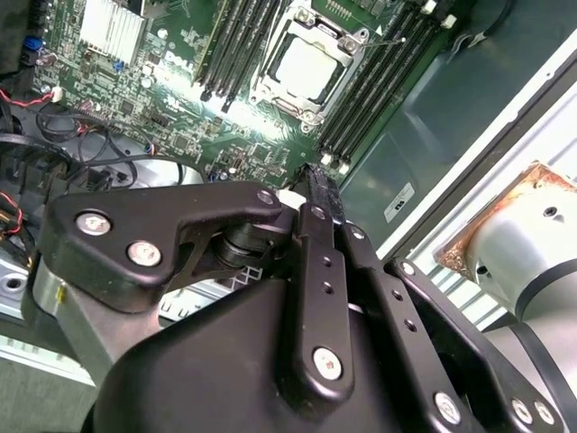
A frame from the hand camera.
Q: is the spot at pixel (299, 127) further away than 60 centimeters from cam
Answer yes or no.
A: No
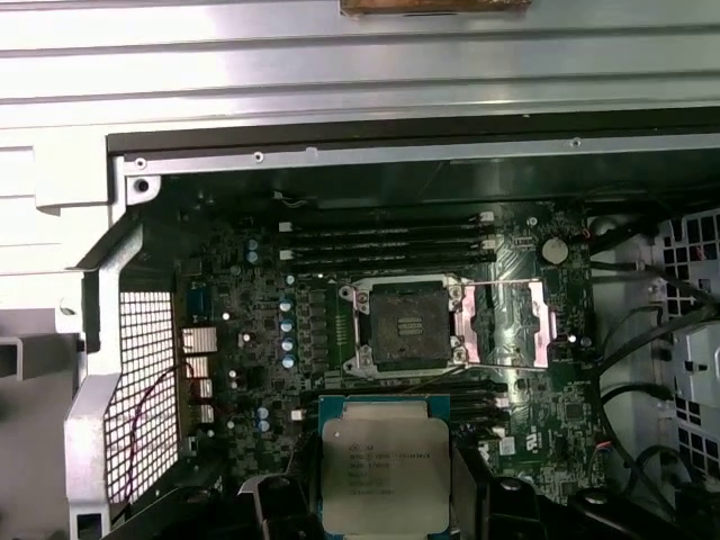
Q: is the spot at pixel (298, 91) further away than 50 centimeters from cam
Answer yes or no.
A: No
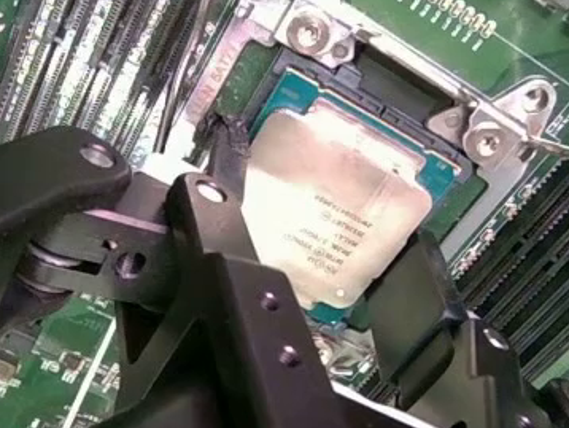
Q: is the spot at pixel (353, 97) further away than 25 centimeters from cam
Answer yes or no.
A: No
